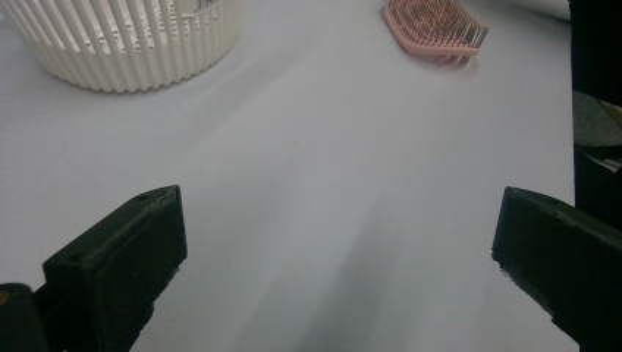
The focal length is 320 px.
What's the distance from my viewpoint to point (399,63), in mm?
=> 276 mm
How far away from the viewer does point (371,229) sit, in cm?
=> 17.1 cm
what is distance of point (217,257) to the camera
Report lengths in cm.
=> 15.1 cm
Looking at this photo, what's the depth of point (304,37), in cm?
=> 28.1 cm
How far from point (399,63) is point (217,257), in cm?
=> 22.1 cm
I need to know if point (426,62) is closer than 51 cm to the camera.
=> yes
